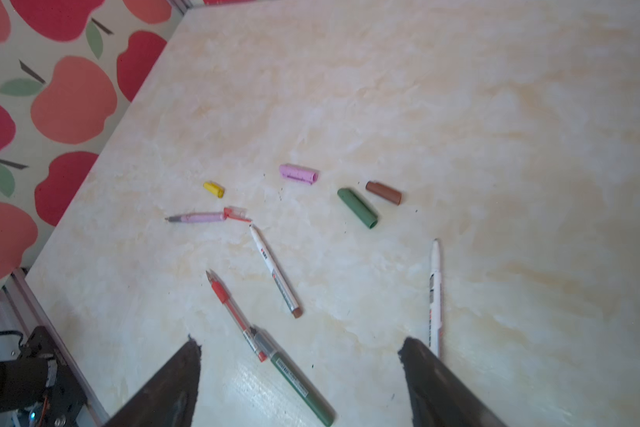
Question: Which way, left or right, should a helper shove the red pen at (225,299), as seen by the camera, so the gap between it and the gripper grows?
Answer: left

Question: If you convert top-origin pixel y to y-up coordinates using y' = height - y, which has the smaller y', the red pen at (225,299) or the green pen at (303,388)?
Answer: the green pen

